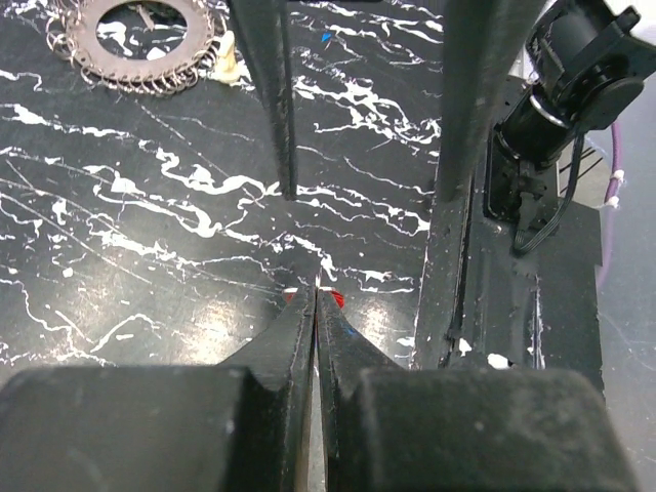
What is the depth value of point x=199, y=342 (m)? 0.278 meters from the camera.
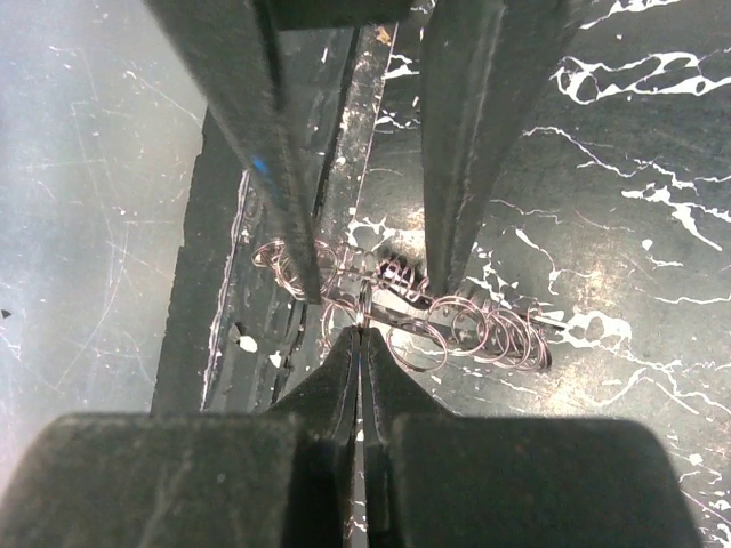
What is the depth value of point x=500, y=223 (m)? 0.307 meters from the camera.
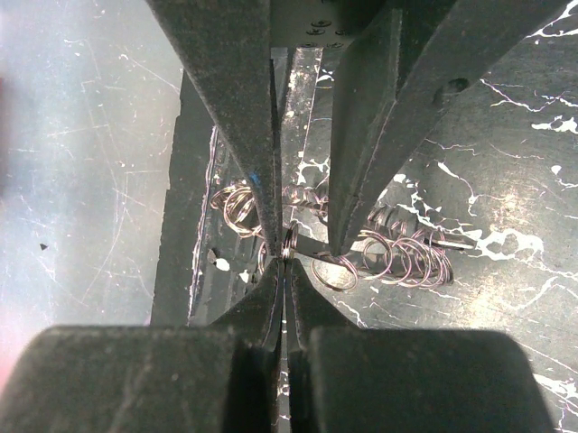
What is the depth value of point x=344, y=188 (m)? 0.119 meters from the camera.
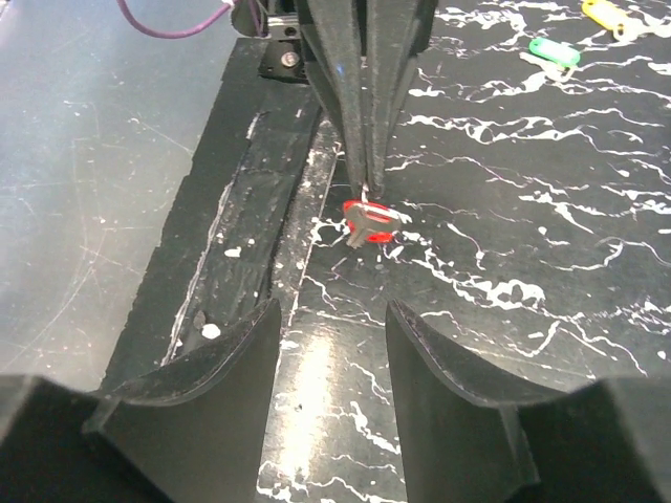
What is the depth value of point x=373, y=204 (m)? 0.172 meters from the camera.
